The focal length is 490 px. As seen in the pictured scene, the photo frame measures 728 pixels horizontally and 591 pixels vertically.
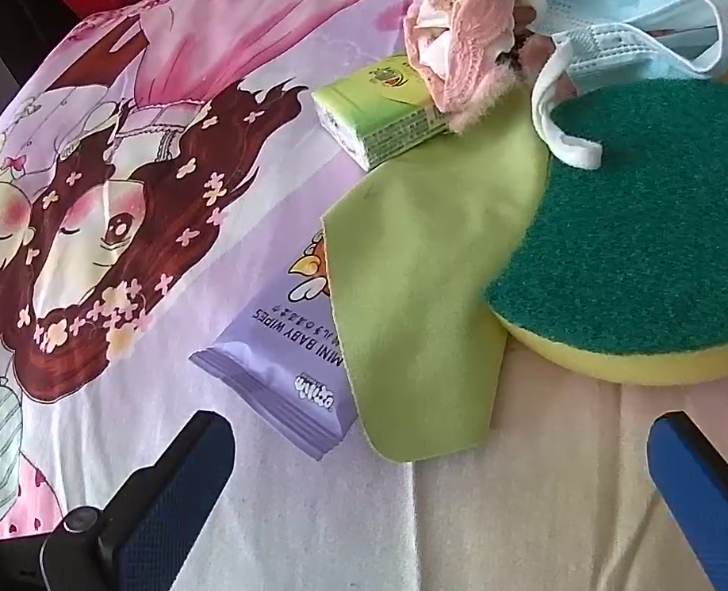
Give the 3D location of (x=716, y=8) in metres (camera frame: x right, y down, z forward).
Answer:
(0.094, -0.080, 0.091)

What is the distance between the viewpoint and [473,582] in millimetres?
115

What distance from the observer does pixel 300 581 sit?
0.413ft

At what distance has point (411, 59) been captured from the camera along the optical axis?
182 mm

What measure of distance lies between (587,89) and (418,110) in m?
0.065

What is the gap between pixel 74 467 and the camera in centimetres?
16.2

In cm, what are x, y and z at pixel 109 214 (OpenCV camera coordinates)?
(-13.3, -4.0, 22.5)

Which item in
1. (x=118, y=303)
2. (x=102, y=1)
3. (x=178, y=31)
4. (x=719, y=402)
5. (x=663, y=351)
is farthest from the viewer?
(x=102, y=1)

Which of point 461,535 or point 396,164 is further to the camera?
point 396,164

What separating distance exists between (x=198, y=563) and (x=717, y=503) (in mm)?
145

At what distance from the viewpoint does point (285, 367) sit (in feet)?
0.450

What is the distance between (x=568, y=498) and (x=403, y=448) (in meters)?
0.048

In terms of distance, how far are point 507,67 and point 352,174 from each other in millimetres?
77

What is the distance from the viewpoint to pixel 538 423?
131 mm

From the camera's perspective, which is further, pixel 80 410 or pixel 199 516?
pixel 80 410

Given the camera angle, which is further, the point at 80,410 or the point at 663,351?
the point at 80,410

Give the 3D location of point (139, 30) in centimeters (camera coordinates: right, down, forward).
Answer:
(-19.6, -21.4, 33.2)

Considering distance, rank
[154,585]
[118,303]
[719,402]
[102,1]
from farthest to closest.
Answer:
[102,1] > [118,303] > [719,402] > [154,585]

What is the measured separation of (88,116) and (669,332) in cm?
34.1

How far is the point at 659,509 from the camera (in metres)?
0.109

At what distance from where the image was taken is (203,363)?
14.9 cm

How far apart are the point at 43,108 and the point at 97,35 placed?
10.9 centimetres

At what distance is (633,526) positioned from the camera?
0.358 ft
